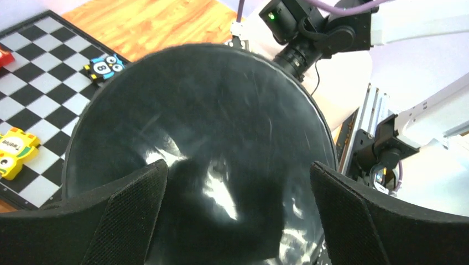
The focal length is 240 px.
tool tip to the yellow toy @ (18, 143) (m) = 0.390
